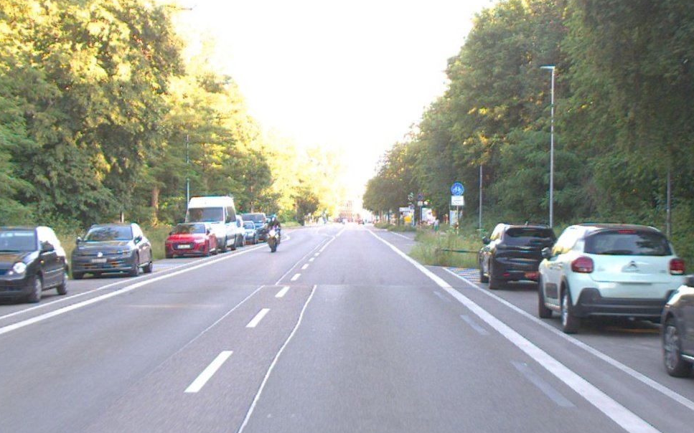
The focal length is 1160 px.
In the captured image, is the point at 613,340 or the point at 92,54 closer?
the point at 613,340

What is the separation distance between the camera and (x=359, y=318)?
17467 millimetres

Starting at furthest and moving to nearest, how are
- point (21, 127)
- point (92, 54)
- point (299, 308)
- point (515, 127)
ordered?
1. point (515, 127)
2. point (92, 54)
3. point (21, 127)
4. point (299, 308)

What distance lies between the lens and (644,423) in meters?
8.82

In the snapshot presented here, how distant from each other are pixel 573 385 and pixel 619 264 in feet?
17.0

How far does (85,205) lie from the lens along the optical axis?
55.8 m

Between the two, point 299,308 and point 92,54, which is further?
point 92,54

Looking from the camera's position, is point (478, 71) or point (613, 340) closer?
point (613, 340)

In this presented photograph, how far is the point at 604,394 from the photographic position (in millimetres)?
10187

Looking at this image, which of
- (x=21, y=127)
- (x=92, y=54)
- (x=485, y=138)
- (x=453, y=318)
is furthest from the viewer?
(x=485, y=138)

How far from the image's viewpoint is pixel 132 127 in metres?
55.1

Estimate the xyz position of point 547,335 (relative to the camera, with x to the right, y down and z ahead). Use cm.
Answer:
(270, 152, 1551)

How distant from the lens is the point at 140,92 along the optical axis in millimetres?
56237

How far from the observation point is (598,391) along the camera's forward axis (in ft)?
34.1

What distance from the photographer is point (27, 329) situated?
55.2 feet

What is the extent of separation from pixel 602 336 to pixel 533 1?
5301 centimetres

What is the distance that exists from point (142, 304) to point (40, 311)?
1.84m

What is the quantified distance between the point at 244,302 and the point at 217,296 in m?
2.23

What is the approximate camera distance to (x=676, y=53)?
911 inches

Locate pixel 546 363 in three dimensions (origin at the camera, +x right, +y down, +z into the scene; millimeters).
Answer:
(2131, 1502, 12310)

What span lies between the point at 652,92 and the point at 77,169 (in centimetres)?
3477

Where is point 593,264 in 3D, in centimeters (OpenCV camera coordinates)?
(335, 62, 1564)

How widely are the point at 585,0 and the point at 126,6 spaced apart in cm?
3351
